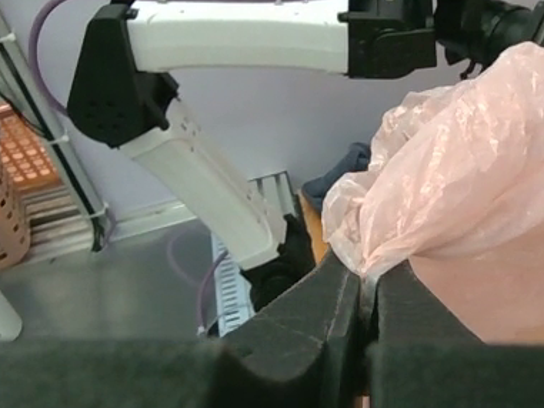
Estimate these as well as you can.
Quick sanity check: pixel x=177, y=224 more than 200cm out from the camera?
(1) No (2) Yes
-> (1)
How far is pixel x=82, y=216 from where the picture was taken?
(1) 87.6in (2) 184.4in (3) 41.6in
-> (3)
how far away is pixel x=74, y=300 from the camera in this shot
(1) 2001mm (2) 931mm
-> (2)
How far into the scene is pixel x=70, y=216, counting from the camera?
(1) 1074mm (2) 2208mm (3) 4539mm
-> (1)
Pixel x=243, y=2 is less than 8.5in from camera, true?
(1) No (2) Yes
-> (1)
